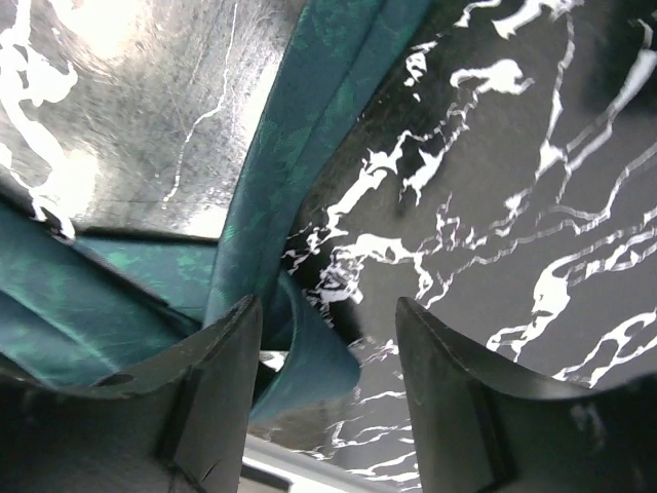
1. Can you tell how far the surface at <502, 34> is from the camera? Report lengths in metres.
About 0.115 m
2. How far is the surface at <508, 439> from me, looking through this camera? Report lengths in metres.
About 0.055 m
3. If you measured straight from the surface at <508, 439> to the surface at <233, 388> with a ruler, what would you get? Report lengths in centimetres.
About 7.1 cm
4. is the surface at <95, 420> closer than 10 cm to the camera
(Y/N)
Y
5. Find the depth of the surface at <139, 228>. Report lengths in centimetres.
About 17.9 cm
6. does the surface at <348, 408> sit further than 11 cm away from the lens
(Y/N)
Y
